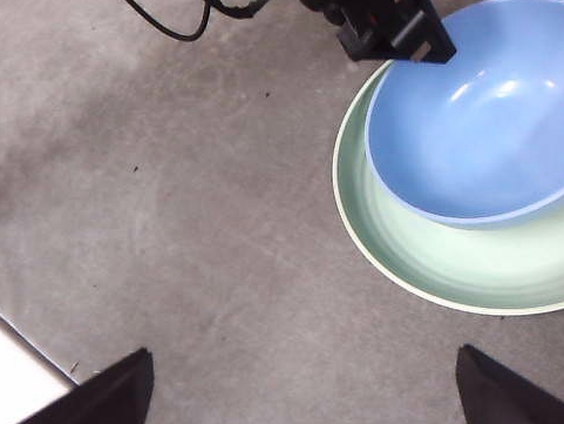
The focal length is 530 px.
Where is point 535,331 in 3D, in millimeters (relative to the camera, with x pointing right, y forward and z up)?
(139, 284, -66)

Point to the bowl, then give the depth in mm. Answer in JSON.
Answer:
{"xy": [495, 110], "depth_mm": 327}

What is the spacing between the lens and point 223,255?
374mm

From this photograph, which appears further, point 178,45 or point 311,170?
point 178,45

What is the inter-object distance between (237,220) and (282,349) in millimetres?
101

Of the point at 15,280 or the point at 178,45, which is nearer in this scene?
the point at 15,280

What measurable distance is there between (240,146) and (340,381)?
191 mm

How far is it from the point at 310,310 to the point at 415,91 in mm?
153

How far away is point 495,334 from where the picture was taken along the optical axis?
11.45 inches

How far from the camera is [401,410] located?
0.29 metres

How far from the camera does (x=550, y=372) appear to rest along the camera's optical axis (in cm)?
27.4

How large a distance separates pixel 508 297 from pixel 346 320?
0.313 feet

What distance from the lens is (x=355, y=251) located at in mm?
340

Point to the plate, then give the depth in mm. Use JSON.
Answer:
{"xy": [507, 267], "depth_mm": 299}

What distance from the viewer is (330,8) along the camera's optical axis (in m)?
0.29

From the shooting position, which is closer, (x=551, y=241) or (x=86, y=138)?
(x=551, y=241)

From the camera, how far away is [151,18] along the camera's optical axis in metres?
0.50

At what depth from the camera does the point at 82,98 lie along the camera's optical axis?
492 millimetres

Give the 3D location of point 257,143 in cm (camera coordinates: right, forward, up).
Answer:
(-1.8, 40.3, 5.1)
